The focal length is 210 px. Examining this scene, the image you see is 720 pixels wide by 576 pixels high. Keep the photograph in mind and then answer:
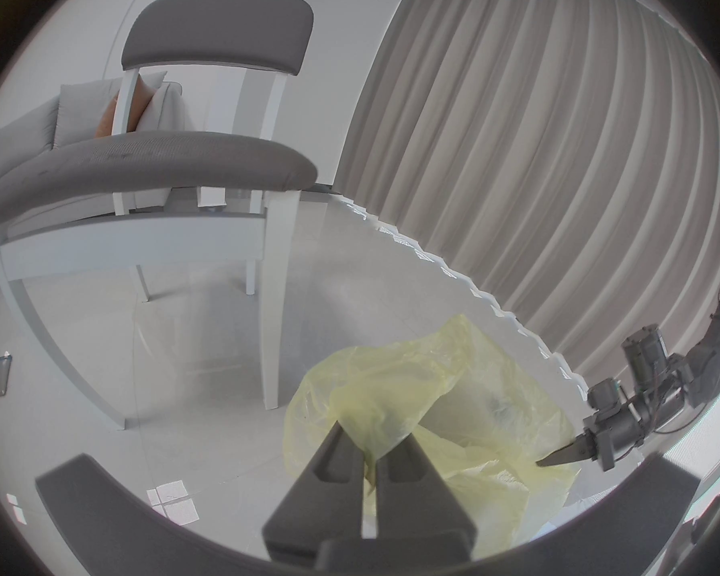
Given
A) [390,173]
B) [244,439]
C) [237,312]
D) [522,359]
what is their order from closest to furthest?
1. [244,439]
2. [237,312]
3. [522,359]
4. [390,173]

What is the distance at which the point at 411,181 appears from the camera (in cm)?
142.6

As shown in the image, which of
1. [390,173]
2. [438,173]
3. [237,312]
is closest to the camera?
[237,312]

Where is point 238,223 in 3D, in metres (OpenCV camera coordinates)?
(-0.101, -0.054, 0.155)

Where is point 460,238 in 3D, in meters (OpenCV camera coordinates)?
(0.633, -0.311, 1.216)

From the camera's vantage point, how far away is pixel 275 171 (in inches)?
5.04

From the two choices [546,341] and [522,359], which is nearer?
[522,359]

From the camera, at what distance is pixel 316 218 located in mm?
1362

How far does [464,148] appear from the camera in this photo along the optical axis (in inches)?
42.53

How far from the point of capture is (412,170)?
1.384m

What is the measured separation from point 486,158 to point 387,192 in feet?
2.561

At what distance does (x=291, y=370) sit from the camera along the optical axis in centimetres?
46.8

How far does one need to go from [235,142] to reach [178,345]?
51.8 cm

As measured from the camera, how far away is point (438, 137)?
1.161 metres

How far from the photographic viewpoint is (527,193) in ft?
2.882

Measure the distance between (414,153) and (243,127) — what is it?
128.0 centimetres

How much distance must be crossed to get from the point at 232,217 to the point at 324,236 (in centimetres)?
102.5

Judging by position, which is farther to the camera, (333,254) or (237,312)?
(333,254)

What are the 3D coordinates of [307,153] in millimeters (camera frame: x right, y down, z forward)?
(-471, -1201, 1642)

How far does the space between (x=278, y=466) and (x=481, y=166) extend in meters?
1.572

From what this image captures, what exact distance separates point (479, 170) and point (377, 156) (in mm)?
862

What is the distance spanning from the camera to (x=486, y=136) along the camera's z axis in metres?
0.941

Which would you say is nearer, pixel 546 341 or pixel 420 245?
pixel 546 341
